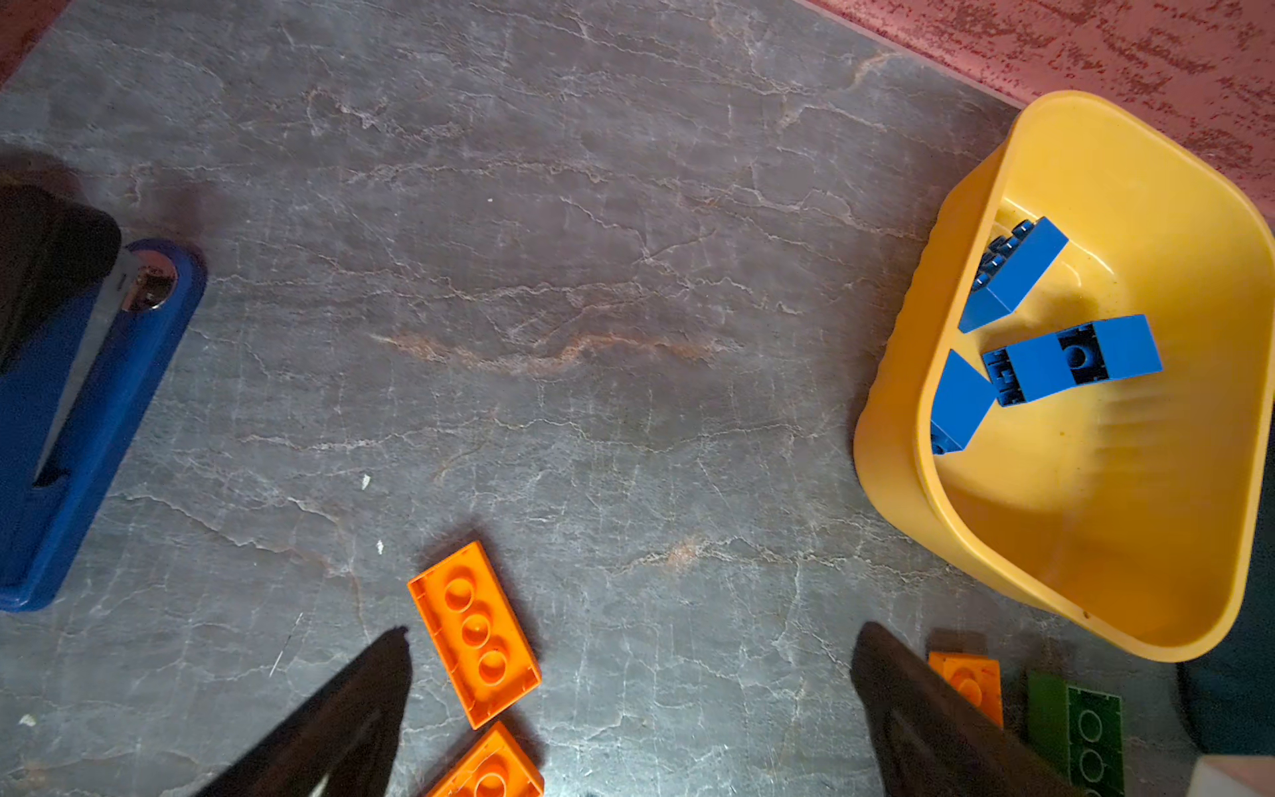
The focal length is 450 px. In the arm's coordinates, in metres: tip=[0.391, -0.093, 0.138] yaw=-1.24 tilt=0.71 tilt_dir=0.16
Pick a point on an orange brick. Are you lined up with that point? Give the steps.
Orange brick: at (489, 659)
Going straight down, the gripper lands at: (589, 572)
Error right in the image ≈ -0.044 m
Error up in the image ≈ -0.032 m
Image right, in the arm's axes = (cos(yaw), sin(yaw)) = (cos(-1.24), sin(-1.24)) = (0.325, -0.946)
Image up, in the arm's axes = (-sin(yaw), cos(yaw)) = (0.946, 0.325)
Move = error right * image right + error up * image up = -0.044 * (0.325, -0.946) + (-0.032) * (0.946, 0.325) = (-0.045, 0.031) m
Target = tip + move = (0.391, -0.093) + (-0.045, 0.031) = (0.346, -0.062) m
Distance to move = sqrt((-0.045)^2 + 0.031^2) = 0.055 m
Lined up (within 0.02 m)? 0.055 >= 0.02, so no
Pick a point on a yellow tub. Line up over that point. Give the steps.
Yellow tub: at (1091, 507)
Going straight down, the gripper lands at: (589, 572)
Error right in the image ≈ 0.282 m
Error up in the image ≈ 0.027 m
Image right, in the arm's axes = (cos(yaw), sin(yaw)) = (cos(-1.24), sin(-1.24)) = (0.325, -0.946)
Image up, in the arm's axes = (-sin(yaw), cos(yaw)) = (0.946, 0.325)
Move = error right * image right + error up * image up = 0.282 * (0.325, -0.946) + 0.027 * (0.946, 0.325) = (0.117, -0.258) m
Target = tip + move = (0.391, -0.093) + (0.117, -0.258) = (0.508, -0.351) m
Distance to move = sqrt(0.117^2 + (-0.258)^2) = 0.283 m
Lined up to begin with (within 0.02 m)? 0.283 >= 0.02, so no
